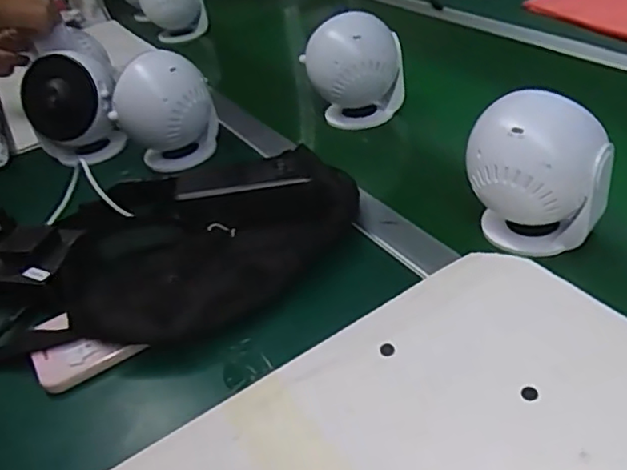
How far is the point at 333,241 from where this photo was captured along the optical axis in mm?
529

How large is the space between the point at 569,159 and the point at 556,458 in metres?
0.210

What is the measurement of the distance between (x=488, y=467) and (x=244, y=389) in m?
0.174

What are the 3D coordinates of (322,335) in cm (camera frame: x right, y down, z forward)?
(0.7, 7.6, 44.8)

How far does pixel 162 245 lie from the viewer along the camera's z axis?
0.552 meters

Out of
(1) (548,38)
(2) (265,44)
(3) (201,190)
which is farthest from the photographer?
(2) (265,44)

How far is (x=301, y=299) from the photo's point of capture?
47.0 cm

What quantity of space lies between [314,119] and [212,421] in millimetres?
576

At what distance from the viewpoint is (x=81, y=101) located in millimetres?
750

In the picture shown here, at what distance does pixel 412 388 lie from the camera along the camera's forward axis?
39.5 centimetres

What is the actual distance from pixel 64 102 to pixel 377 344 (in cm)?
53.1

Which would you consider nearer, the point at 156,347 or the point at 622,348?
the point at 622,348

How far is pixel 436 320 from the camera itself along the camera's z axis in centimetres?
43.8

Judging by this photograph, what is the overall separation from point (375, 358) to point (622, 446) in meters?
0.166

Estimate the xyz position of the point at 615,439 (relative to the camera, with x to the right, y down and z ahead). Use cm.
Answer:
(17.8, 12.1, 33.7)

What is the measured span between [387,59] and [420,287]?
0.316m

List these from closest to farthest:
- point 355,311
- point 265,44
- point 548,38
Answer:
point 355,311 → point 548,38 → point 265,44

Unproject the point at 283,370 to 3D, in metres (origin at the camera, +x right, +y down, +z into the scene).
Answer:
(-0.021, 0.097, 0.426)

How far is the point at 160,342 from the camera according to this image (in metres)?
0.464

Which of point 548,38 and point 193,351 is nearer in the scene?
point 193,351

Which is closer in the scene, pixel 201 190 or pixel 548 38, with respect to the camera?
pixel 201 190

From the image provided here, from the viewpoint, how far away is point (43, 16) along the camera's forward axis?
2.557 feet

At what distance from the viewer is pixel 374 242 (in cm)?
51.7
